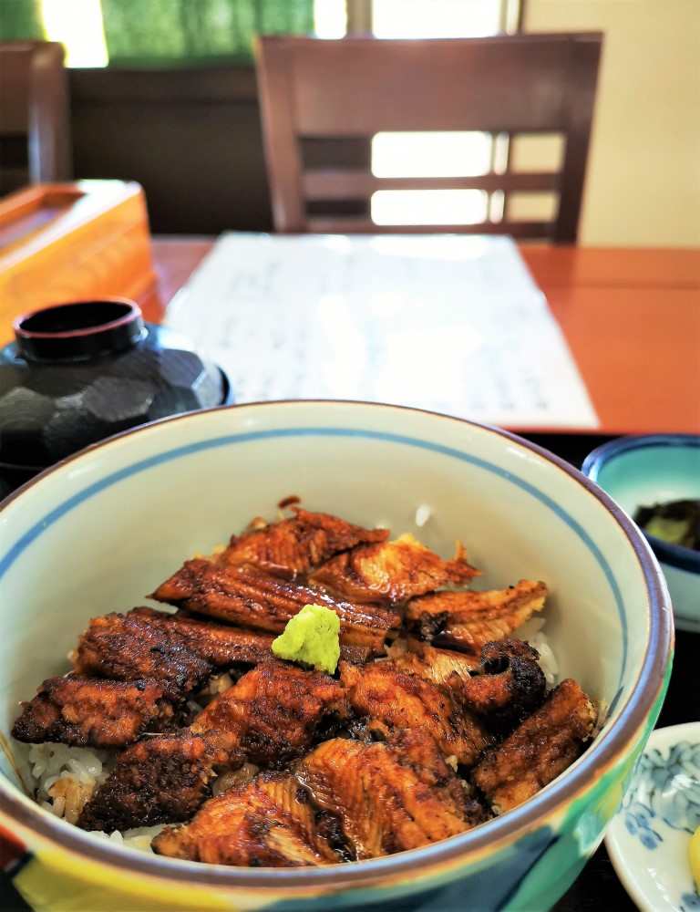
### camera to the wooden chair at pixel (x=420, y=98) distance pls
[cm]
109.9

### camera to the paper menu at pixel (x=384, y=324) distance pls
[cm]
87.0

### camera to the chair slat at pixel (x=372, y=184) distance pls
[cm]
116.5

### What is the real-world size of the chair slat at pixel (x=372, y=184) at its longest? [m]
0.299

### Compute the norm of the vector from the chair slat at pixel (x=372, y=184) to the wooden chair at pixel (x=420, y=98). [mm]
114

